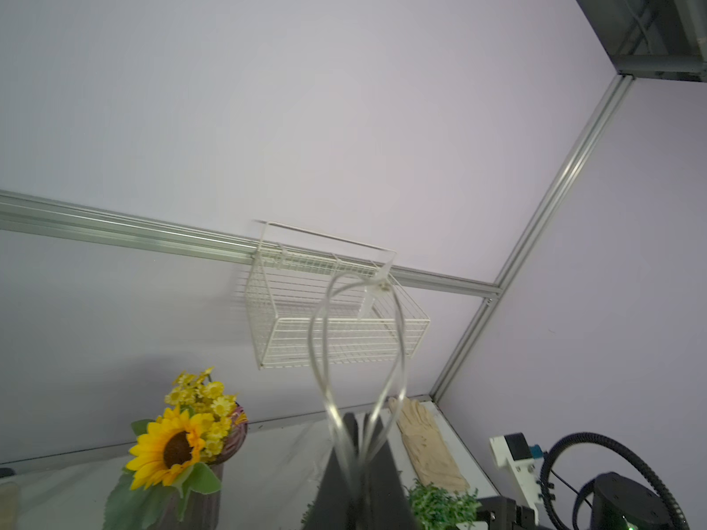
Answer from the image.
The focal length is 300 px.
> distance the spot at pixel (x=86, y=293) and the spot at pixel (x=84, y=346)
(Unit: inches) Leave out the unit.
3.4
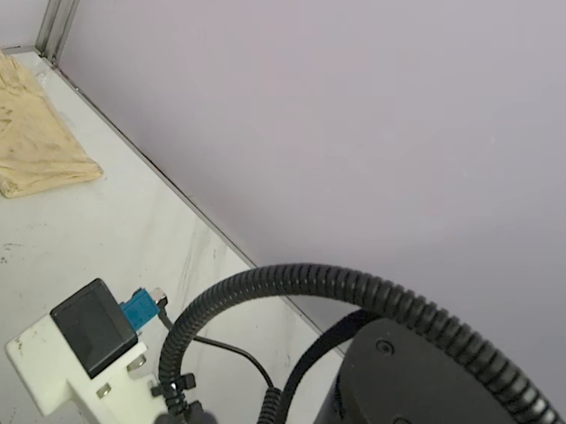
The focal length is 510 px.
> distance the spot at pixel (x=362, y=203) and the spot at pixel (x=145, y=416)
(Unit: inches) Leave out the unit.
19.3
